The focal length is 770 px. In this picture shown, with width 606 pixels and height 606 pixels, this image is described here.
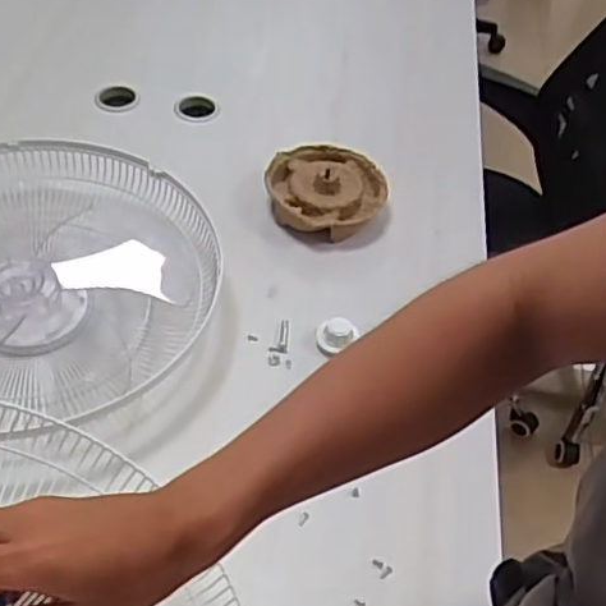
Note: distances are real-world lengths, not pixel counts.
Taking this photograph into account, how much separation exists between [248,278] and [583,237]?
57.2cm

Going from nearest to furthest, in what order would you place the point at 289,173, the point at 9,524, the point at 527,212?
the point at 9,524 < the point at 289,173 < the point at 527,212

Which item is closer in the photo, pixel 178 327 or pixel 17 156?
pixel 178 327

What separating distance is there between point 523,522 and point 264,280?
1029 millimetres

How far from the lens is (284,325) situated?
91.1cm

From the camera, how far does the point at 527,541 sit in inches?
65.35

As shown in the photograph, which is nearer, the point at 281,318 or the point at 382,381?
the point at 382,381

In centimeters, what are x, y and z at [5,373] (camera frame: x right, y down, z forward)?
(-32.7, 7.8, 83.6)

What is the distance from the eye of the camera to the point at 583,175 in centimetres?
146.1

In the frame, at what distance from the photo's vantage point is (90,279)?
86.5 cm

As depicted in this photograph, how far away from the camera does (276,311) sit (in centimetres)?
95.7

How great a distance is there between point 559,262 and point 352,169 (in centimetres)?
65.5

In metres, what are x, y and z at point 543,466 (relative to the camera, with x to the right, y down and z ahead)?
(0.523, 0.354, 1.649)

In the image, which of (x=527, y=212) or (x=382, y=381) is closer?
(x=382, y=381)

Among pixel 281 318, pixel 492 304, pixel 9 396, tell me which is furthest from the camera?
pixel 281 318

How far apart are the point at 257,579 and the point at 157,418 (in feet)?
0.717

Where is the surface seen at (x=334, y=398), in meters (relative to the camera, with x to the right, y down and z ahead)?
(0.018, 0.055, 0.437)

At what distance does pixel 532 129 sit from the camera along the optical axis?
141.4 cm

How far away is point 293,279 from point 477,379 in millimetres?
553

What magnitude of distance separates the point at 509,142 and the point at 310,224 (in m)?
0.607

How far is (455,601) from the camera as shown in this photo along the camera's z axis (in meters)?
0.695

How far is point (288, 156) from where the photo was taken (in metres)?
1.065

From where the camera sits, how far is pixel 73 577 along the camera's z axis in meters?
0.370
